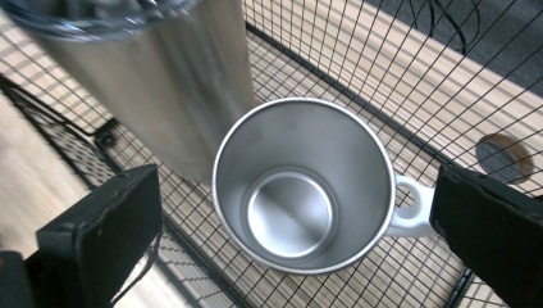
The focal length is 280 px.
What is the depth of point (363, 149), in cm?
15.3
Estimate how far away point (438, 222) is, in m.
0.085
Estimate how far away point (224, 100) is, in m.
0.146
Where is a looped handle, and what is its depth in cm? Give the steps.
Location: (410, 223)
Opposite edges: (409, 237), (419, 184)
Apparent size = √((419 - 409)² + (237 - 184)²) = 54 px
Real size ≈ 2.7 cm
Distance from the camera = focal length × real size / apparent size = 280 × 2.7 / 54 = 14.0 cm
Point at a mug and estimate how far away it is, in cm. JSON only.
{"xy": [292, 208], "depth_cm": 23.0}
